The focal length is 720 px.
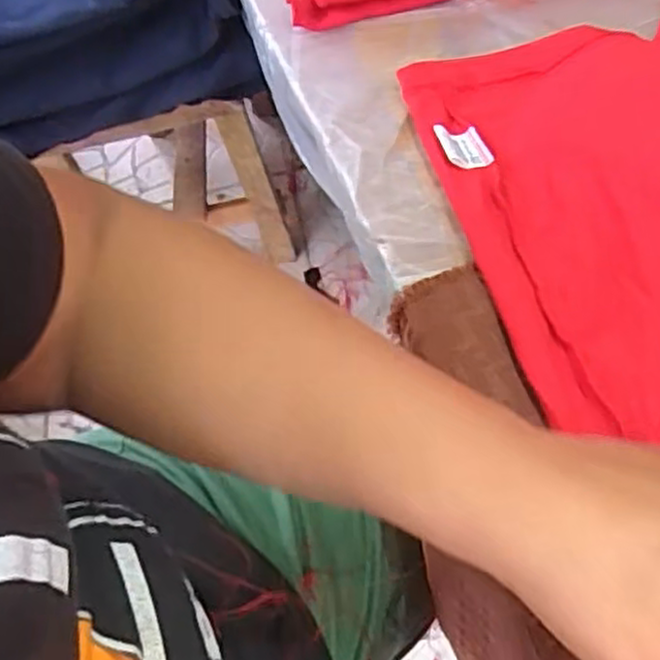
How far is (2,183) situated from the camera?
25.0 cm

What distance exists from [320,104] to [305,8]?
0.315ft

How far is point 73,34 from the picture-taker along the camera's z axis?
0.696 meters

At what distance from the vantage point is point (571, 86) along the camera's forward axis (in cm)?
41.4

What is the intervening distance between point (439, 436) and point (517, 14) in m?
0.369

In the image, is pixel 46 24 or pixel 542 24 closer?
pixel 542 24

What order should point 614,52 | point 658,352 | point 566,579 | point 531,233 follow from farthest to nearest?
1. point 614,52
2. point 531,233
3. point 658,352
4. point 566,579

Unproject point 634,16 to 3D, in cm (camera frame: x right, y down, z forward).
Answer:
(20.8, -21.4, 44.8)

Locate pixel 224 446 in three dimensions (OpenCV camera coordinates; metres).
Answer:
(-0.035, 0.039, 0.268)

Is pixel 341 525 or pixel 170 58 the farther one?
pixel 170 58

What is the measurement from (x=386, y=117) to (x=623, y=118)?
0.477 ft

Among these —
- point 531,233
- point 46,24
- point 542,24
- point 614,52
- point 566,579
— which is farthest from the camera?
point 46,24

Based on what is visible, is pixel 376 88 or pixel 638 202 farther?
pixel 376 88

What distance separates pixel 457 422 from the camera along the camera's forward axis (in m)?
0.232

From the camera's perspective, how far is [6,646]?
0.613 ft

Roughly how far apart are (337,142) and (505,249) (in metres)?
0.137

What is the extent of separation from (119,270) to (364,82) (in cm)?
26.2

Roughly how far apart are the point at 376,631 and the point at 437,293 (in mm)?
213

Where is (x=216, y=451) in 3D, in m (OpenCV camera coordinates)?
(-0.038, 0.041, 0.274)

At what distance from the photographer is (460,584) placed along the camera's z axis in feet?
1.341

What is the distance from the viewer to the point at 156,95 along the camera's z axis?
0.779 m

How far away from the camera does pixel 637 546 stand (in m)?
0.206

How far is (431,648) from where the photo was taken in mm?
907
